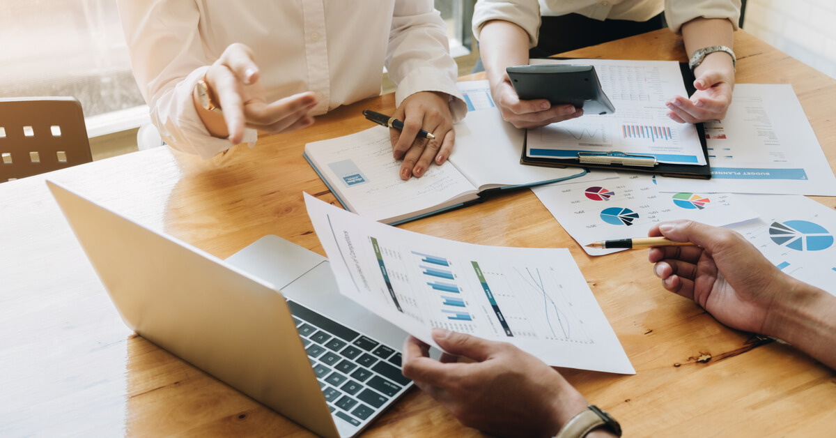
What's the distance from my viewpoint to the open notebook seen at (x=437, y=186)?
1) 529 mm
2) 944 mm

2)

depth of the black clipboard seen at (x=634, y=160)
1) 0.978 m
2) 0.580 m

1)

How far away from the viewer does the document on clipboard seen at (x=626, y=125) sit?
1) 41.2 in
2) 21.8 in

1)

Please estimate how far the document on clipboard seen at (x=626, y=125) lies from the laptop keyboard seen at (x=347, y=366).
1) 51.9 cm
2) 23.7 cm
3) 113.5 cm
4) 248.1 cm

1)

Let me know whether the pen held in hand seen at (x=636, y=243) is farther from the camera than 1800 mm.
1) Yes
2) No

2)

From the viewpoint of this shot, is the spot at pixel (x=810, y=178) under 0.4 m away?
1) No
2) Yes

1)

